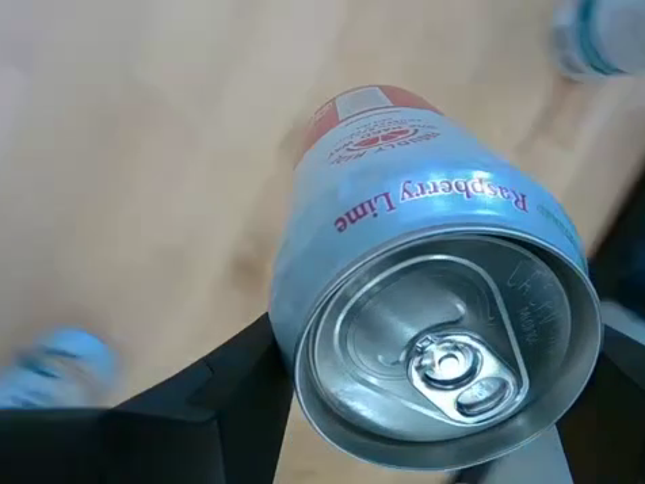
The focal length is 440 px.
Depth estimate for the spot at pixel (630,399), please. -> 61 mm
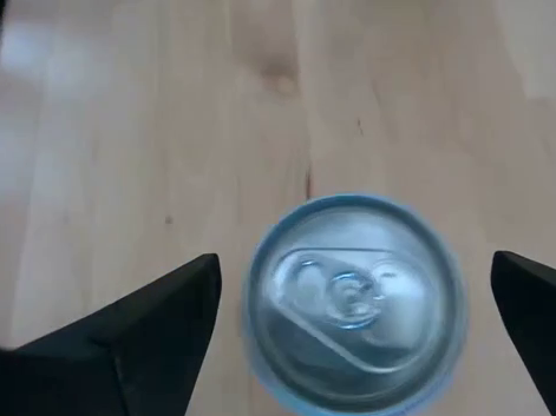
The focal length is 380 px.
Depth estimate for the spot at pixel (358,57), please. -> 262 mm
